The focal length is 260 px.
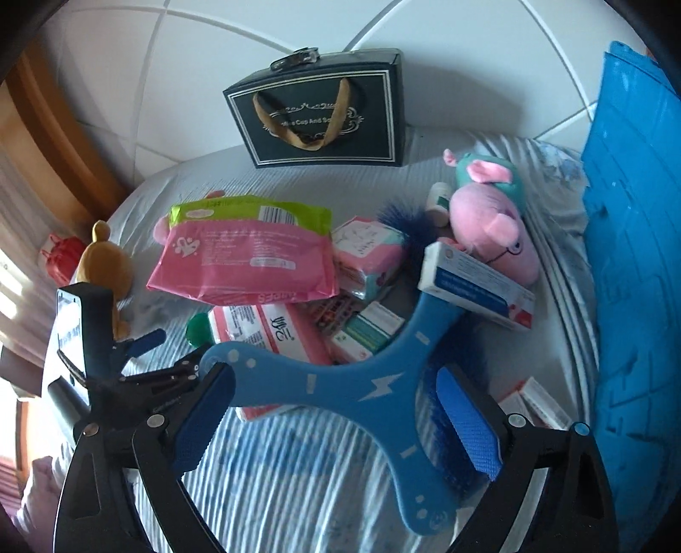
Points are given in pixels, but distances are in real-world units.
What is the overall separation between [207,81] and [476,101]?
0.563 meters

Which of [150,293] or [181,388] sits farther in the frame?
[150,293]

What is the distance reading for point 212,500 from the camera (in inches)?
7.36

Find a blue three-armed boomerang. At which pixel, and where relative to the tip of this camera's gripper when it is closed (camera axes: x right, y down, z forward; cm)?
(362, 383), offset (1.9, 3.2, 5.5)

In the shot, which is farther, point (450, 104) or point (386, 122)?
point (450, 104)

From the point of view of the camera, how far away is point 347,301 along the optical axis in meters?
0.257

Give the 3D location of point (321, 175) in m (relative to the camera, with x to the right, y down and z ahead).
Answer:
(-0.023, -0.186, 0.398)

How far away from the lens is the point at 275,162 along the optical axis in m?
0.427

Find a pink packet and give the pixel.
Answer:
(251, 264)

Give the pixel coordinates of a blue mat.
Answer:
(630, 264)

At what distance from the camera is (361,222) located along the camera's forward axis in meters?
0.267

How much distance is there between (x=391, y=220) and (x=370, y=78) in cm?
20.0

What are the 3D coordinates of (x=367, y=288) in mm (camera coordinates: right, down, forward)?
(27, -2, 227)

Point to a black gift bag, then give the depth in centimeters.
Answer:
(324, 115), 32.4 centimeters

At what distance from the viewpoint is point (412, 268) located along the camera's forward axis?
271mm

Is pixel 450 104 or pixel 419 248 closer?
pixel 419 248

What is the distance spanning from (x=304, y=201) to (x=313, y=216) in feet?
0.472

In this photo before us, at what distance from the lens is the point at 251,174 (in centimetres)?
44.3

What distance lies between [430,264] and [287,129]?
1.079 ft

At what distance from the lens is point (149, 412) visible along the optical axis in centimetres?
14.2

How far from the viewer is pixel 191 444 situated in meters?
0.066
